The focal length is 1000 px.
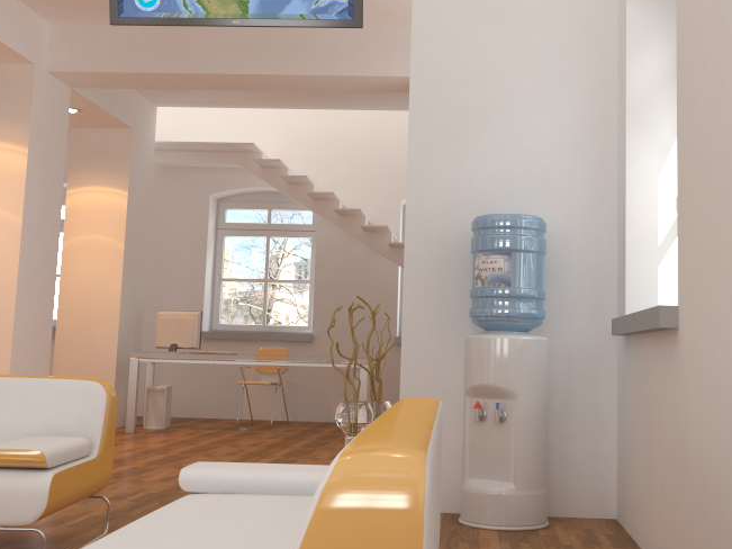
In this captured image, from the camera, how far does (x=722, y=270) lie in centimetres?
288

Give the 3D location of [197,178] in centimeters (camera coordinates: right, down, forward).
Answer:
(-202, -116, 1209)

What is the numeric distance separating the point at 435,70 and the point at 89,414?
2.52 metres

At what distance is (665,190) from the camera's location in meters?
4.85

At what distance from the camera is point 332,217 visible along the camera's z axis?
11.2m

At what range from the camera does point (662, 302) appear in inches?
189

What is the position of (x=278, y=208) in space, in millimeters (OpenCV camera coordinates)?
(-1067, -809, 12279)

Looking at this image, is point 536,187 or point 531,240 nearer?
point 531,240

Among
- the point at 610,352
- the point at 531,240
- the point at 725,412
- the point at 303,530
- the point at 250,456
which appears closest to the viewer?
the point at 303,530

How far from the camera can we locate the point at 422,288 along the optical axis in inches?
207

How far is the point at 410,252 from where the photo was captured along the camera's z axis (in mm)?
5278

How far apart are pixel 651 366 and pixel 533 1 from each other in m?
2.26

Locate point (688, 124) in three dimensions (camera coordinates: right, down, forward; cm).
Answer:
(112, -52, 338)

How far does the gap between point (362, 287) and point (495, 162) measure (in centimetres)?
656

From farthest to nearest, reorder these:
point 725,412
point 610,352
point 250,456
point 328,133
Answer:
point 328,133 > point 250,456 > point 610,352 > point 725,412

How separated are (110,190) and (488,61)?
584 cm

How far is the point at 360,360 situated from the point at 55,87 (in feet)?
12.2

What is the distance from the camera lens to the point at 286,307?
13973 millimetres

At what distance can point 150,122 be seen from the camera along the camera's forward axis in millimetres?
10732

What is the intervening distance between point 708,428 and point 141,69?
20.4 feet

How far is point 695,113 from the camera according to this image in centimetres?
327

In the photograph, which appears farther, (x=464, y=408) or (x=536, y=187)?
(x=536, y=187)

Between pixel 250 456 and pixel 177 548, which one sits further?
pixel 250 456
